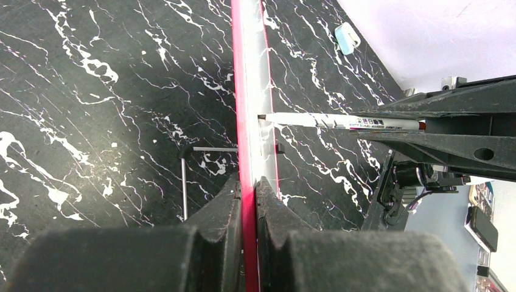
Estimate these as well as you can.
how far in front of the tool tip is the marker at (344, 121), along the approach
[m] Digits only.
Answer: 0.058
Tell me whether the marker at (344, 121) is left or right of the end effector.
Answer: right
